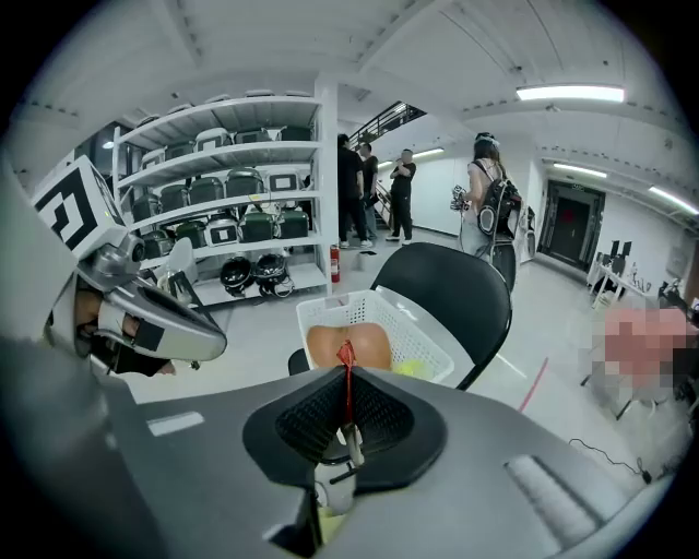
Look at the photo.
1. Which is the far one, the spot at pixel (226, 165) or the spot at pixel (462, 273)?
The spot at pixel (226, 165).
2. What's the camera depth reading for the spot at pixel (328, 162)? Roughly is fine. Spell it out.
One hundred fifty-five centimetres.
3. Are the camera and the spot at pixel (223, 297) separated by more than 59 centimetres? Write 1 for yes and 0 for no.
1
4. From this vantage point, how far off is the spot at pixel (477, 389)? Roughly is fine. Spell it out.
Seventy-three centimetres.
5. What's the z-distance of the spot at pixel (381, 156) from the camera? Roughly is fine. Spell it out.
Four hundred seventy-three centimetres.
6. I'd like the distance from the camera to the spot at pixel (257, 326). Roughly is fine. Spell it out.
One hundred twenty-seven centimetres.
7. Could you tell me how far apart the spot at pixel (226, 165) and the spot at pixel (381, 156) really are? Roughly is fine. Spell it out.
Five hundred twenty-two centimetres.
